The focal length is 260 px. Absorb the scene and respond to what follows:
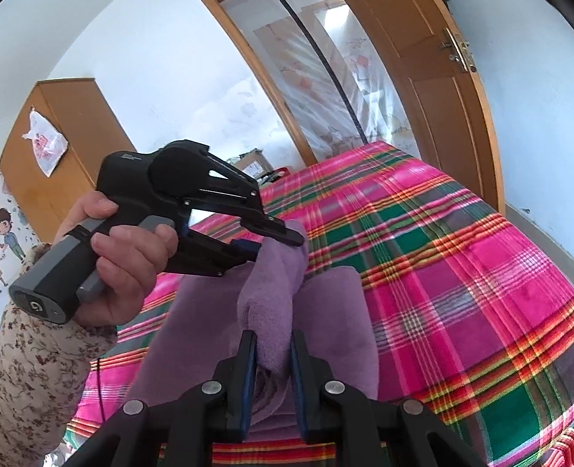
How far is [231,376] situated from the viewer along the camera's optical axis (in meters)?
0.091

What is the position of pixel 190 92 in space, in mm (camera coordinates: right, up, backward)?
(-666, 1046, -1575)

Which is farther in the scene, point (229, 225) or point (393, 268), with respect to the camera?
point (229, 225)

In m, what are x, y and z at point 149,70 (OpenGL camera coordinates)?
(-1.002, 1.293, -1.465)

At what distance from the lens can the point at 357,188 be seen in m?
0.491

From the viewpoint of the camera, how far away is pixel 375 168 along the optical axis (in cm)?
54.1

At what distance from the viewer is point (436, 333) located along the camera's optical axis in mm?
175

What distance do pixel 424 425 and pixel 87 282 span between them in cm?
21.2

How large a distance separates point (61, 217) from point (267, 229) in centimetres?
186.8

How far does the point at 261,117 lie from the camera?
5.494ft

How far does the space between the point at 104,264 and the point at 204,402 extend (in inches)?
5.62

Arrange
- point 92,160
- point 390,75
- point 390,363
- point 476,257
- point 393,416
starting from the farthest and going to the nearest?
point 390,75
point 92,160
point 476,257
point 390,363
point 393,416

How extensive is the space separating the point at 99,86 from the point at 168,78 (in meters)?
0.685

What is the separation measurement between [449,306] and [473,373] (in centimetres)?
7.0

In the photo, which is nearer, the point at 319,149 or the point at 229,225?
the point at 229,225

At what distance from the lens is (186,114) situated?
1.648 m

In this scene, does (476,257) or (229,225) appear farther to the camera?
(229,225)

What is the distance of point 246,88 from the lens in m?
1.576

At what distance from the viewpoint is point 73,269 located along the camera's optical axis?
0.136 metres

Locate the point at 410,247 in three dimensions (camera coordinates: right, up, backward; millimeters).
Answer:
(147, -13, -281)

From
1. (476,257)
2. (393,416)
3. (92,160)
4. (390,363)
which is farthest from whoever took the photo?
(92,160)

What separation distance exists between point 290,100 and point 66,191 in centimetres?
179.7

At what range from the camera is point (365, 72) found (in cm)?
183.1
